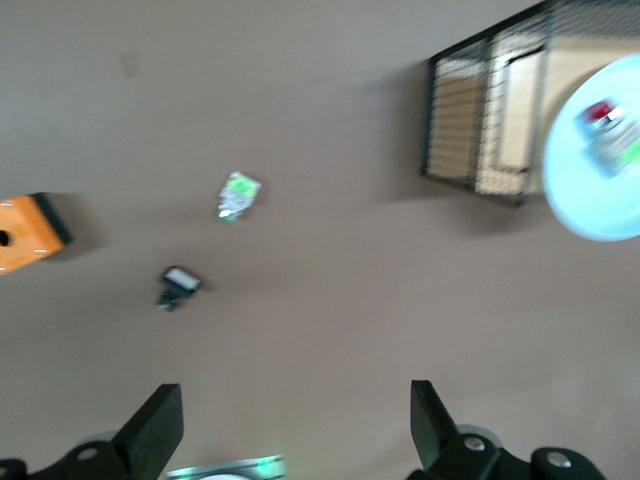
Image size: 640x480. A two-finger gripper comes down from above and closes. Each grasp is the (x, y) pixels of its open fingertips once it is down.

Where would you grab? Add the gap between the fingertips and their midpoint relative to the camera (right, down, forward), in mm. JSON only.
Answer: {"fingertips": [[217, 187], [255, 207]], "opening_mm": 58, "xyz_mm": [-119, -65, 536]}

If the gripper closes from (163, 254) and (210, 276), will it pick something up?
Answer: No

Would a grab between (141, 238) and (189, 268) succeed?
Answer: No

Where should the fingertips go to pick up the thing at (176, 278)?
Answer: [[157, 270], [205, 287]]

